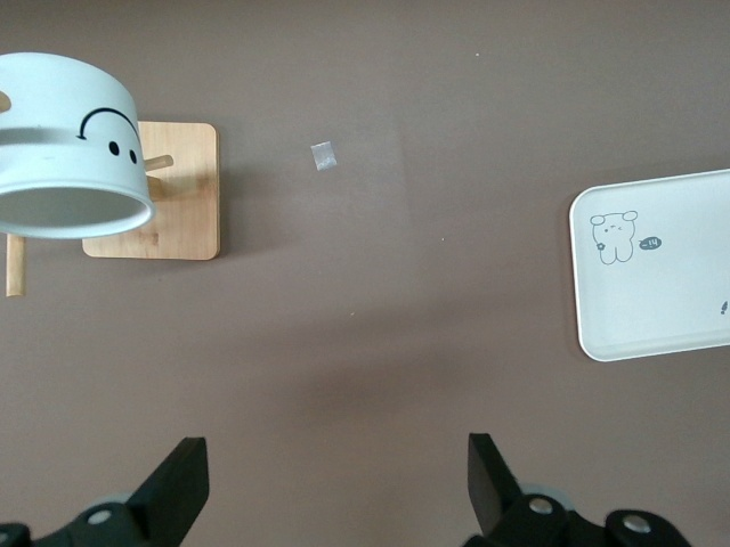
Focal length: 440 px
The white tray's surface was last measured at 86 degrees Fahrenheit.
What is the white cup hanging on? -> A wooden rack with pegs
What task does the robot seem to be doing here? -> Possibly moving a cup between a rack and a tray
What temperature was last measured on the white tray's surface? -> 86 degrees Fahrenheit
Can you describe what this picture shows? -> A white cup with a simple face hangs upside down on a wooden peg rack at the left, a white tray with a cartoon animal lies at the right, and two black gripper fingers reach in from the bottom over a plain brownish surface.
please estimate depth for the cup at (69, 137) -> That's 25 centimeters.
